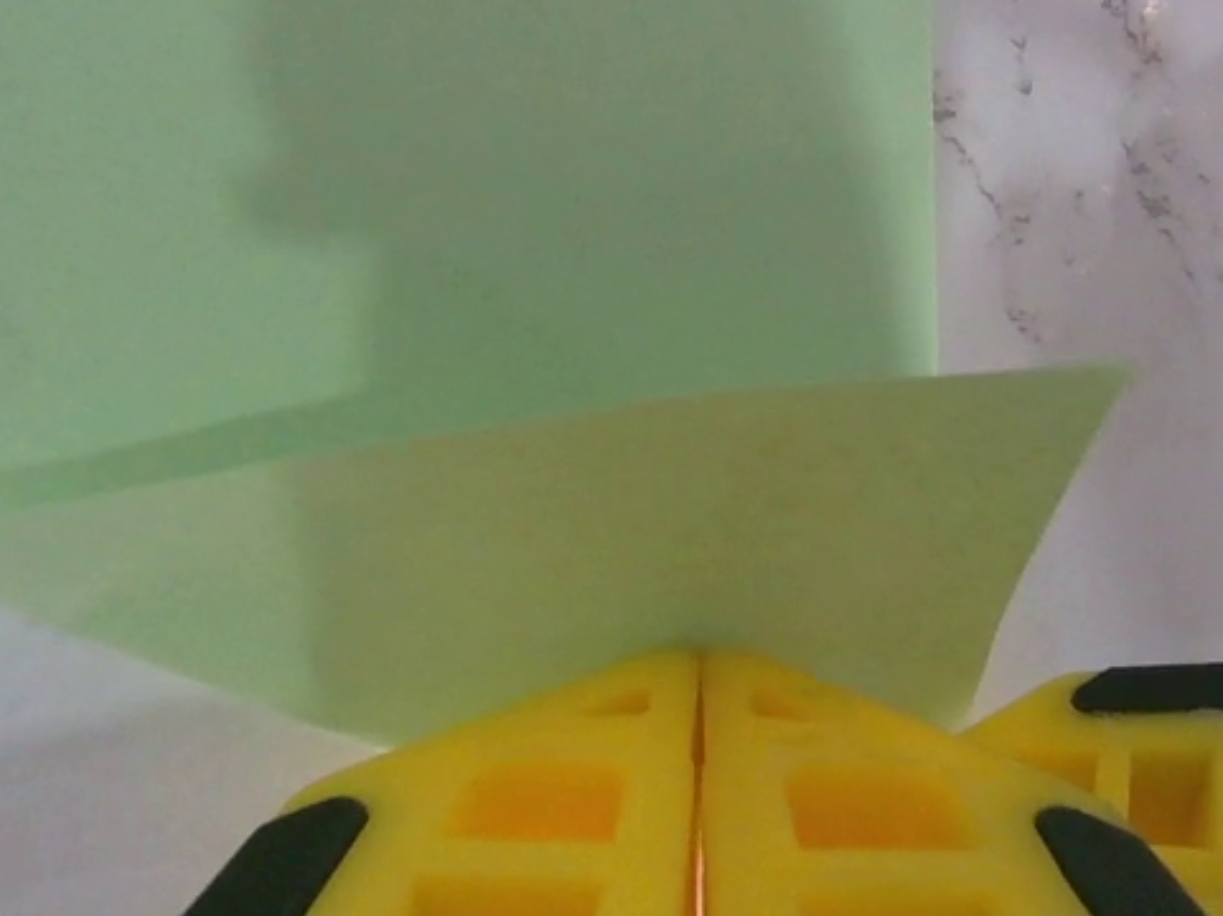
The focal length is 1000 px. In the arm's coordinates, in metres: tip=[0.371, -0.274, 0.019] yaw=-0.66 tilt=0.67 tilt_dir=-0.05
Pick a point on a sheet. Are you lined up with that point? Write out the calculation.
Sheet: pixel (644, 525)
Spot straight below the gripper: (665, 677)
Error right in the image ≈ -0.008 m
Error up in the image ≈ 0.019 m
Image right, in the arm's axes = (cos(yaw), sin(yaw)) = (cos(-0.66), sin(-0.66)) = (0.790, -0.613)
Image up, in the arm's axes = (-sin(yaw), cos(yaw)) = (0.613, 0.790)
Move = error right × image right + error up × image up = -0.008 × (0.790, -0.613) + 0.019 × (0.613, 0.790) = (0.005, 0.020) m
Goal = tip + move = (0.371, -0.274) + (0.005, 0.020) = (0.376, -0.254) m
Length of the move = √(0.005² + 0.020²) = 0.021 m
Lined up (within 0.02 m)? 0.021 ≥ 0.02, so no
